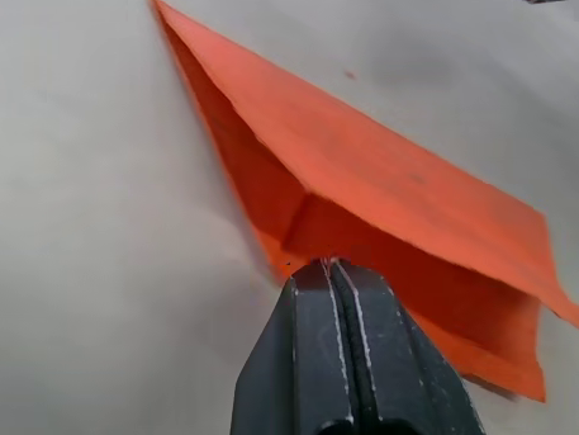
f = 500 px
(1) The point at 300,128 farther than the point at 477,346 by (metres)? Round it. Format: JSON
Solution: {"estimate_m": 0.03}
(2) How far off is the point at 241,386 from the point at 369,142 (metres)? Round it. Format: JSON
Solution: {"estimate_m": 0.11}
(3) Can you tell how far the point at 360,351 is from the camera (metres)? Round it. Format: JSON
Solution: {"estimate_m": 0.06}
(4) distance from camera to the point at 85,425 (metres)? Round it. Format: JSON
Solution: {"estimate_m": 0.09}
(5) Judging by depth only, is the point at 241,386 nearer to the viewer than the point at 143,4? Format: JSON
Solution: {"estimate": true}
